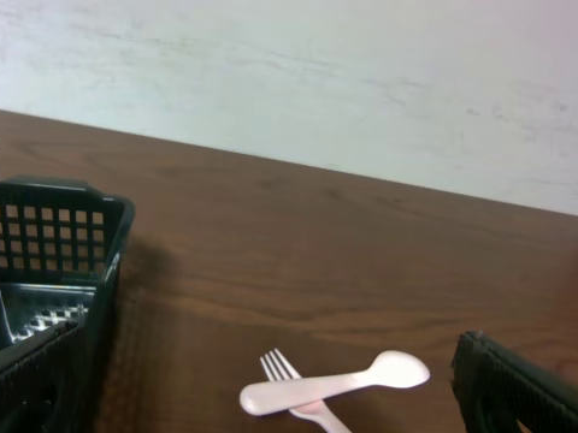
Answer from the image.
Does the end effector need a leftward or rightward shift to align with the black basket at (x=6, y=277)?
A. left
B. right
A. left
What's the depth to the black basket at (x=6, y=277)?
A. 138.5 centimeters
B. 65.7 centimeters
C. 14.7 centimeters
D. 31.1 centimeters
D. 31.1 centimeters
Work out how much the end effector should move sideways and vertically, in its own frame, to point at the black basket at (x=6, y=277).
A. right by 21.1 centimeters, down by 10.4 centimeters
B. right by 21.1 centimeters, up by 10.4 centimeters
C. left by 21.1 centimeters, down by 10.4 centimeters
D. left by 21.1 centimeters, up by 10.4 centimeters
C. left by 21.1 centimeters, down by 10.4 centimeters
